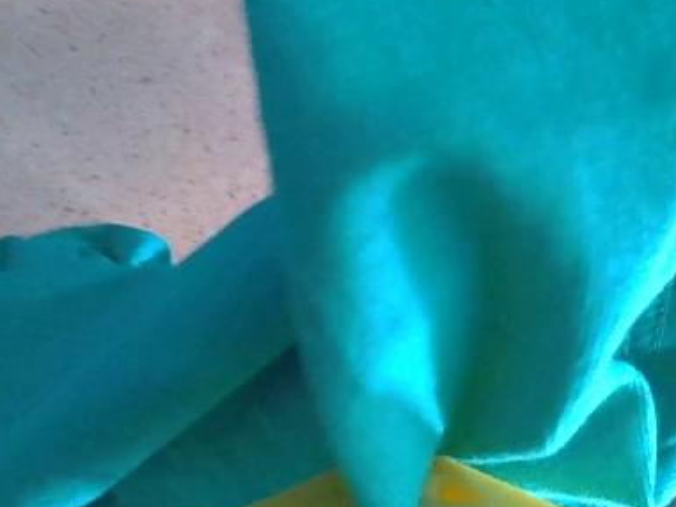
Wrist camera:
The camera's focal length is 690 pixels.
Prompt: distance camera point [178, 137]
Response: Point [178, 137] sits about 17.4 inches away.

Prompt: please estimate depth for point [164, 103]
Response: 17.8 inches.

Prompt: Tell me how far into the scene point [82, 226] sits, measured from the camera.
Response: Around 14.6 inches.

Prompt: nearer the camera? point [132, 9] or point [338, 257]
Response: Point [338, 257] is closer.

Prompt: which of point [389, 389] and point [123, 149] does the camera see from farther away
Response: Point [123, 149] is the farther one.

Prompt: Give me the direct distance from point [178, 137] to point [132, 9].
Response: I'd say 4.5 inches.

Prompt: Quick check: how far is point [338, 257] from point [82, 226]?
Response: 13.1 inches or so.

